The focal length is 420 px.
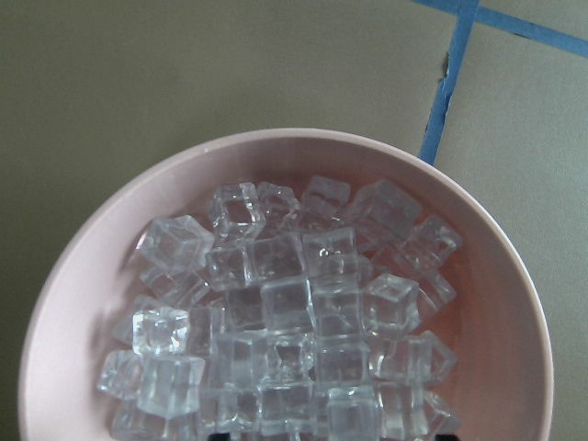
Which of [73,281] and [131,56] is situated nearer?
[73,281]

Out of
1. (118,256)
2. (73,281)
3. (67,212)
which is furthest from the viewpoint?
(67,212)

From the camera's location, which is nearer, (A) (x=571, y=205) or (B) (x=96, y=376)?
(B) (x=96, y=376)

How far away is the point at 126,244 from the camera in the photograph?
0.624 feet

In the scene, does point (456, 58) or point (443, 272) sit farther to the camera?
point (456, 58)

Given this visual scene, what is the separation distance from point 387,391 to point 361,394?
0.020m

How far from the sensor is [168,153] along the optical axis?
0.254 m

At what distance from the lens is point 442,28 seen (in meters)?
0.262

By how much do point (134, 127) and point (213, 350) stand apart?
140mm

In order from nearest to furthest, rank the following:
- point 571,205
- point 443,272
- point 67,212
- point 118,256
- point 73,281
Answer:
point 73,281, point 118,256, point 443,272, point 67,212, point 571,205

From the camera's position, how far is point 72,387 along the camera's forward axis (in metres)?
0.181

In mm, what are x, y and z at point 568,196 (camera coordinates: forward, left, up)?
(271, -174, 15)

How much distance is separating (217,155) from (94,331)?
0.337ft

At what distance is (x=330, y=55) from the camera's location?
259mm

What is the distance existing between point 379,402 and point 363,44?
202 millimetres

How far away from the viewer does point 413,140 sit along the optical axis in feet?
0.863

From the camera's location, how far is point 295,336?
0.197 m

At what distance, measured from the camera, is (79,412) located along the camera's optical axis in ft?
0.605

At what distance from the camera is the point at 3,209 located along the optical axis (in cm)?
24.8

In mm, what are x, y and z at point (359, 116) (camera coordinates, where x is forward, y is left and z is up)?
(260, -40, 63)

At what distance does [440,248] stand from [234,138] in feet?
0.339

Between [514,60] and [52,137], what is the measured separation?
285 mm

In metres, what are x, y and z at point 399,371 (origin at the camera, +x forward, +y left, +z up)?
(0.198, -0.048, -0.071)
